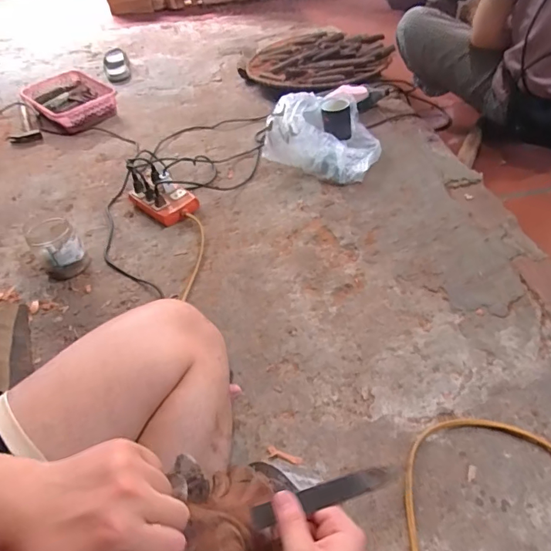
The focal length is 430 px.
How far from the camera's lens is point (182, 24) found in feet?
6.497

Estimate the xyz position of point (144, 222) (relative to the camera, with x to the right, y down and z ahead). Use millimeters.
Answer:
(-320, -130, 1076)

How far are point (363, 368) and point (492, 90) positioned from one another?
0.854m

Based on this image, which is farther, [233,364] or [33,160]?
[33,160]

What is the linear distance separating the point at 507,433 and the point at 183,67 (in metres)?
1.591

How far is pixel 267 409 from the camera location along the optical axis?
715mm

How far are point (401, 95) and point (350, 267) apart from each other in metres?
0.764

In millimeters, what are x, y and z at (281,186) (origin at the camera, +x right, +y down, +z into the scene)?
(16, -229, 1110)

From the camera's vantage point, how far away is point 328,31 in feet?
4.906

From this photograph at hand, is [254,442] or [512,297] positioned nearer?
[254,442]

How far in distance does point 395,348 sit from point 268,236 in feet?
1.292

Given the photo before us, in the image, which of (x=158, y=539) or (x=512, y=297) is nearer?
(x=158, y=539)

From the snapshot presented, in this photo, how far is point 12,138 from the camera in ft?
4.500

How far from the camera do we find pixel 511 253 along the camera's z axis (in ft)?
2.729

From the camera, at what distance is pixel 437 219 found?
0.933m

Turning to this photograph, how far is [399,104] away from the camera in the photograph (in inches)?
49.38

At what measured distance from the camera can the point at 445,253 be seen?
2.856 ft

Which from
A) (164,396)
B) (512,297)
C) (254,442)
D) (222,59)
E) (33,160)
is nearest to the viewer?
(164,396)

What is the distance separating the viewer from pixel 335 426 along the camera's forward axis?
0.672 metres

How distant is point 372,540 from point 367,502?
0.146 feet

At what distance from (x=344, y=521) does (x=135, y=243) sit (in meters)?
0.805

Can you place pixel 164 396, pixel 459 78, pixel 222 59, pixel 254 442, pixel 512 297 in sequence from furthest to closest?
pixel 222 59 > pixel 459 78 > pixel 512 297 > pixel 254 442 > pixel 164 396

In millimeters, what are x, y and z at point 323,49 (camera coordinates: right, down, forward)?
(163, -761, 1439)
